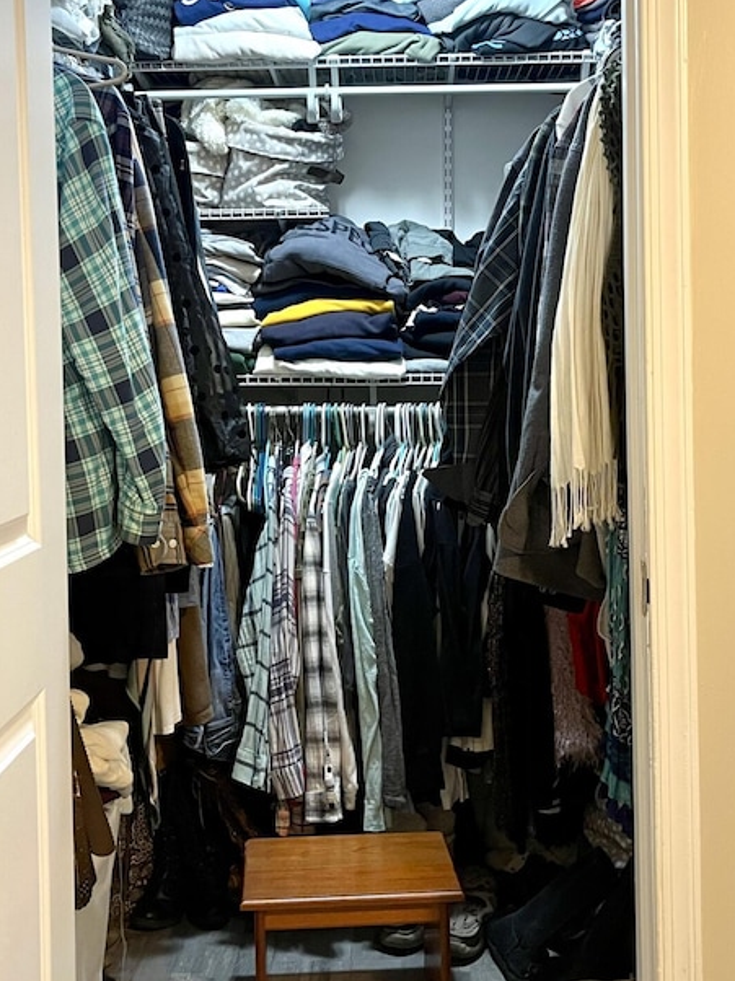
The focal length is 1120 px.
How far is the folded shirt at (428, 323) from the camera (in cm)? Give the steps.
Opposite edges: (403, 325), (461, 317)
Real size ≈ 14.4 cm
Apparent size = √((461 - 403)² + (325 - 317)²) = 59 px
Depth = focal length × real size / apparent size = 1120 × 14.4 / 59 = 273.4 cm
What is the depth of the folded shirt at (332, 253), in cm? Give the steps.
Opposite edges: (260, 275), (405, 284)
Real size ≈ 35.8 cm
Apparent size = √((405 - 260)² + (284 - 275)²) = 145 px
Depth = focal length × real size / apparent size = 1120 × 35.8 / 145 = 276.5 cm
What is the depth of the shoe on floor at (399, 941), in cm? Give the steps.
Opposite edges: (374, 943), (424, 940)
Real size ≈ 11.0 cm
Apparent size = √((424 - 374)² + (943 - 940)²) = 50 px
Depth = focal length × real size / apparent size = 1120 × 11.0 / 50 = 246.4 cm
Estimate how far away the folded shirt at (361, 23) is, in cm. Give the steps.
Opposite edges: (312, 35), (424, 24)
Real size ≈ 28.1 cm
Apparent size = √((424 - 312)² + (35 - 24)²) = 113 px
Depth = focal length × real size / apparent size = 1120 × 28.1 / 113 = 278.5 cm
